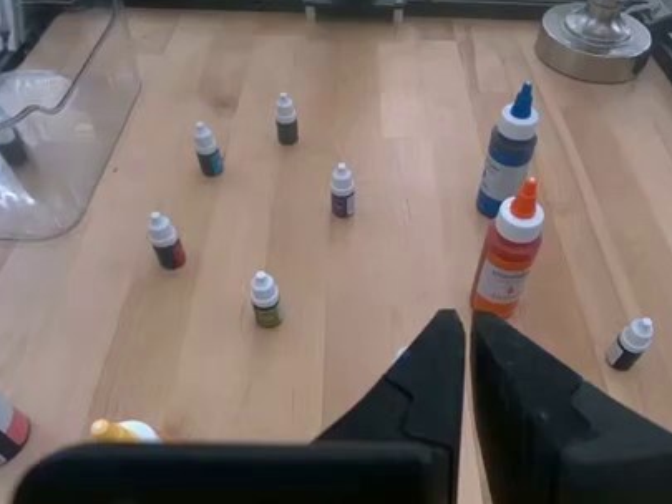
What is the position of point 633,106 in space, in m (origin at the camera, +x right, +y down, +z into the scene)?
(0.318, -0.156, 0.541)

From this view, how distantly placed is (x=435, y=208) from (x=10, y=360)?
0.319 meters

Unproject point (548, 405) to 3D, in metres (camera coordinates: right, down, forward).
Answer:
(0.027, 0.020, 0.066)

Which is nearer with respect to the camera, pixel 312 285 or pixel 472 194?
pixel 312 285

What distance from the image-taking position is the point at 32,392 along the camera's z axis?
1.179 feet

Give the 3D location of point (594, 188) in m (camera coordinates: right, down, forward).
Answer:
(0.234, -0.058, 0.462)

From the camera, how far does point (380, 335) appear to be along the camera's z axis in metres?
0.373

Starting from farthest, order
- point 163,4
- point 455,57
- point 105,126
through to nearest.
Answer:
1. point 163,4
2. point 455,57
3. point 105,126

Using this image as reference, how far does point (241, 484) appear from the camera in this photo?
36 mm

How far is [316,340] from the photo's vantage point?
0.373 m

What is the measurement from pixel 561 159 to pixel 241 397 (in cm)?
35.3

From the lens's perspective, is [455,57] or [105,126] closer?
[105,126]

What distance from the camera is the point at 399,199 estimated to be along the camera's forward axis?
1.512 feet

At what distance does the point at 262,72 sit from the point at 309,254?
0.264 metres

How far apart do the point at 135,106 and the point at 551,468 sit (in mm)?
566

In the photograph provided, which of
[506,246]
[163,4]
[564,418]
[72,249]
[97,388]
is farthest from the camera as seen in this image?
[163,4]

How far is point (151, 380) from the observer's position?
14.17 inches

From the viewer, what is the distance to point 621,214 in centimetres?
43.9

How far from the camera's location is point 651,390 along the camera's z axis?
0.333m

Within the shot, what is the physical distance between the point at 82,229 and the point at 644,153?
0.503 m

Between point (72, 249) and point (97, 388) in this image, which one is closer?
point (97, 388)

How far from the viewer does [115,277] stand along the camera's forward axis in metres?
0.416

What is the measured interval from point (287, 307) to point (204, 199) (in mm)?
134
